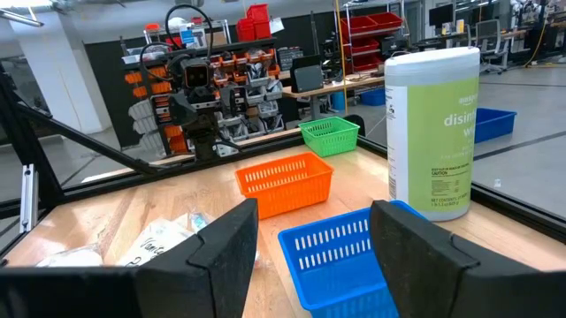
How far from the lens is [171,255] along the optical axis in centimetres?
6.3

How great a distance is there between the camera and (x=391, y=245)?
0.086m

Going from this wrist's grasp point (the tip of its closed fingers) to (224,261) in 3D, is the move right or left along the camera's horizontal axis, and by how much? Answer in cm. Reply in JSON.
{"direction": "left", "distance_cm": 2.4}

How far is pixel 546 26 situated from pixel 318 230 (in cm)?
476.6

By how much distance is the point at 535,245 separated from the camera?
31.3cm

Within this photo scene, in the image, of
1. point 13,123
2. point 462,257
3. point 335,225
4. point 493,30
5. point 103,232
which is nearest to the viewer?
point 462,257

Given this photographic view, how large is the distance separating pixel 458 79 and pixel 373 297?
0.246m

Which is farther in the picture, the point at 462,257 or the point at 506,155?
the point at 506,155

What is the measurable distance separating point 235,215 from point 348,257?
27.3 centimetres

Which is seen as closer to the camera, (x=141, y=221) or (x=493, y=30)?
(x=141, y=221)

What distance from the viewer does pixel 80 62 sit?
11.587ft

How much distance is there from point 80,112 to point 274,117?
2.843 meters

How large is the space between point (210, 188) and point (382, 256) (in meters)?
0.547

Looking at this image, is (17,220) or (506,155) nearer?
(17,220)

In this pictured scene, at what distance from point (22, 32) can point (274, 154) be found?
14.211 feet

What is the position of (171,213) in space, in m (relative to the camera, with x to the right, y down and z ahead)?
(-0.209, 0.097, 0.528)

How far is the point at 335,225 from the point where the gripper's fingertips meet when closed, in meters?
0.224

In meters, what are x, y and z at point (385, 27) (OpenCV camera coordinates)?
(1.066, -1.412, 3.015)

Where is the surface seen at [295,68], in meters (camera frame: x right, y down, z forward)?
(0.091, -0.736, 2.273)

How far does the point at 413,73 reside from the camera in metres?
0.322

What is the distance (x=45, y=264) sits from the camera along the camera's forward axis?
1.351ft

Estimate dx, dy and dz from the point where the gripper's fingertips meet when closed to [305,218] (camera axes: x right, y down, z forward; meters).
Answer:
(0.022, 0.070, 0.332)

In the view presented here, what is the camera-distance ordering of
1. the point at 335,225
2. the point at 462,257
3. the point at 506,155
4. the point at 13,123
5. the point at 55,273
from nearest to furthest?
the point at 55,273, the point at 462,257, the point at 335,225, the point at 13,123, the point at 506,155

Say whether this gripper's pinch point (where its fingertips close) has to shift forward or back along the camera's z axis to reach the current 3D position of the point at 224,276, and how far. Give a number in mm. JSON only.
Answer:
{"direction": "back", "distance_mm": 43}

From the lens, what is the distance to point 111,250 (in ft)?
1.444

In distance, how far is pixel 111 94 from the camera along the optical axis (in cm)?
305.8

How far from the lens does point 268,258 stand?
366 mm
